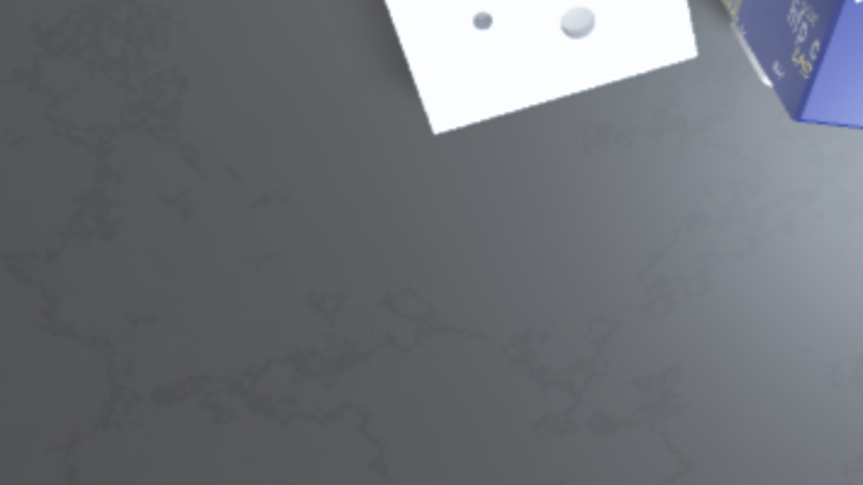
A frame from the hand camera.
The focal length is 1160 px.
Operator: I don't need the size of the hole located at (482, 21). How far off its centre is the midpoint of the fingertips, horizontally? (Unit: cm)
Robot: 0.4
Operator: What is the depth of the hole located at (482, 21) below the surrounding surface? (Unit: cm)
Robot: 0.6
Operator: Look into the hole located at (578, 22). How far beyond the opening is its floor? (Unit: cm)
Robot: 0.5
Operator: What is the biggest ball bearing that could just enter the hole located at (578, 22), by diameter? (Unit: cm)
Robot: 0.8
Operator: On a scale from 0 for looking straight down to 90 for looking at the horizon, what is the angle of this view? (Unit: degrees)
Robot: 35
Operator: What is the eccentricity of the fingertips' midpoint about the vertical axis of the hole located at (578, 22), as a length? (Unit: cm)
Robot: 2.3
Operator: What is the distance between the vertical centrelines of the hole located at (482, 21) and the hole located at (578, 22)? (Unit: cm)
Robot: 2.0
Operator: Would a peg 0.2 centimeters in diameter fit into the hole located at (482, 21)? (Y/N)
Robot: Y
